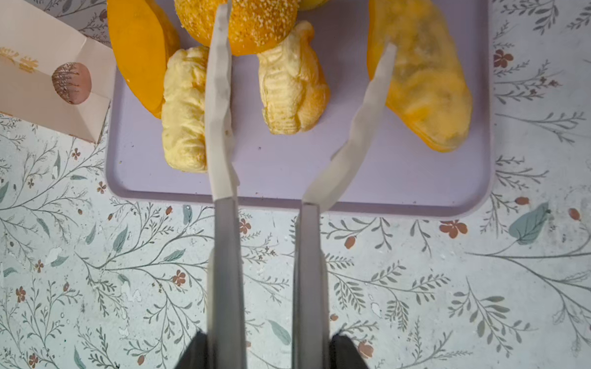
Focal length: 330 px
Input: What's the range from the camera to the point at [256, 327] in mm? A rough figure will do. Number only.
Output: 310
Input: Which is further into the scene, the point at [292, 211] or the point at [47, 350]?
Output: point at [47, 350]
Input: What's the depth to the point at [228, 237] in mm? A rough figure will do. Number only.
Output: 103
